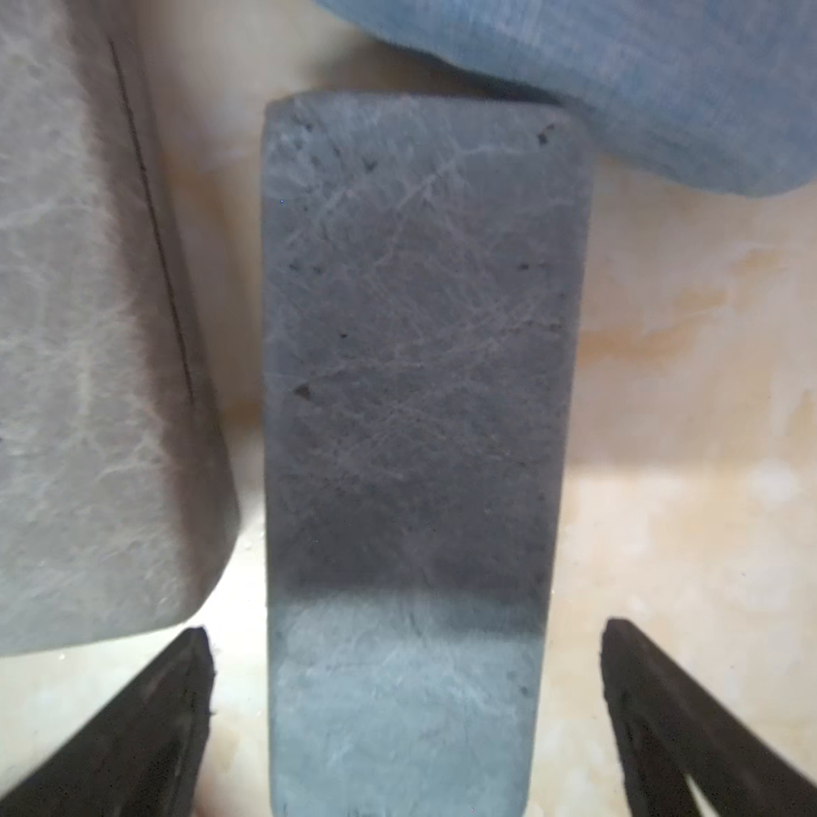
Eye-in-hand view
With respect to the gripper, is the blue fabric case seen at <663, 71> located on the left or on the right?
Right.
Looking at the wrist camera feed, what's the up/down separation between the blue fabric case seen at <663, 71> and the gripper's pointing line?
10.2 cm up.
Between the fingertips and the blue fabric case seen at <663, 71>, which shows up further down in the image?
The fingertips.
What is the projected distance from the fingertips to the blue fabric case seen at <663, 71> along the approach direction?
About 4.6 cm.
